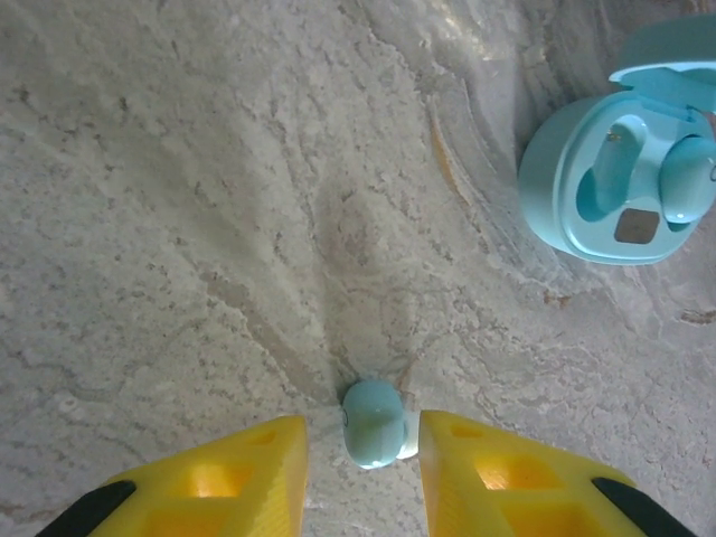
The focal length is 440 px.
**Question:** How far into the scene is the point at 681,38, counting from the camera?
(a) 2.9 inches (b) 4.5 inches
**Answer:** (a) 2.9 inches

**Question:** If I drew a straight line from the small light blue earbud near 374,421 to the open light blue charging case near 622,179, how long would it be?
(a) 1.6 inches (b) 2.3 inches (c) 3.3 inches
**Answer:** (c) 3.3 inches

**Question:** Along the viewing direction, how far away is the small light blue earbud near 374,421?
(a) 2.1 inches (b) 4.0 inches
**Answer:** (b) 4.0 inches

